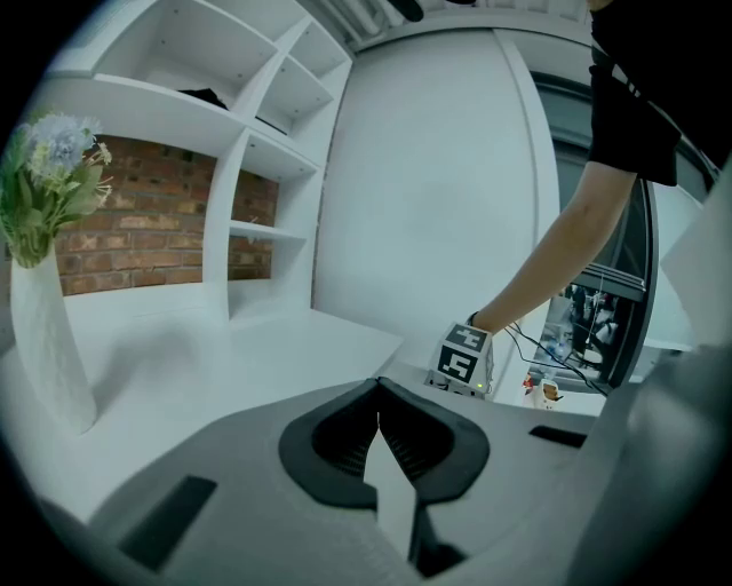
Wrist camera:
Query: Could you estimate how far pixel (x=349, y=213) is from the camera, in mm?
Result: 846 mm
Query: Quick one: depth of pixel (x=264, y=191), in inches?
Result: 24.1 in
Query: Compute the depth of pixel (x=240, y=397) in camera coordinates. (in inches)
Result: 7.2 in
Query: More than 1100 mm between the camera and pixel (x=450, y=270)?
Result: No
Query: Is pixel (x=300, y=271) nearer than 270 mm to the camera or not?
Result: No
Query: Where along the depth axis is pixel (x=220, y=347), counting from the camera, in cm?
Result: 26.4 cm
